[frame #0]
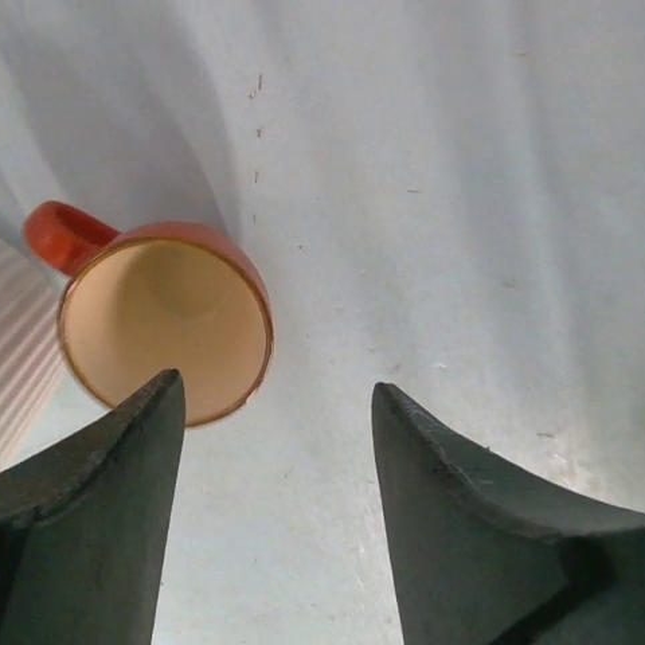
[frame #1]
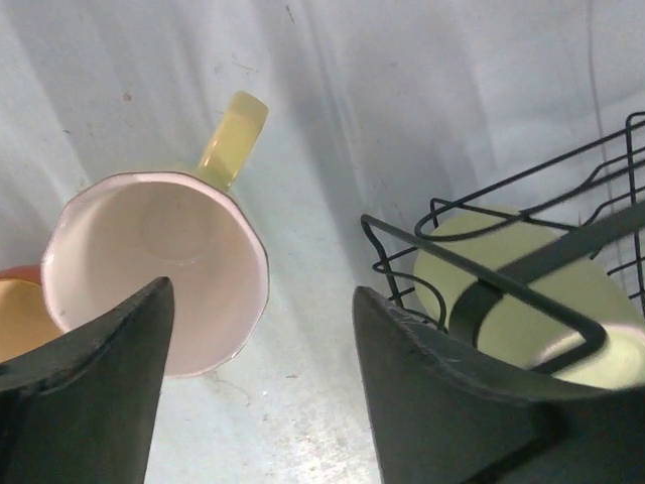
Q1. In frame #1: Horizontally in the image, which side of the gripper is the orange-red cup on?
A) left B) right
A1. A

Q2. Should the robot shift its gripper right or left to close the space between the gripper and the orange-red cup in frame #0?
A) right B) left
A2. B

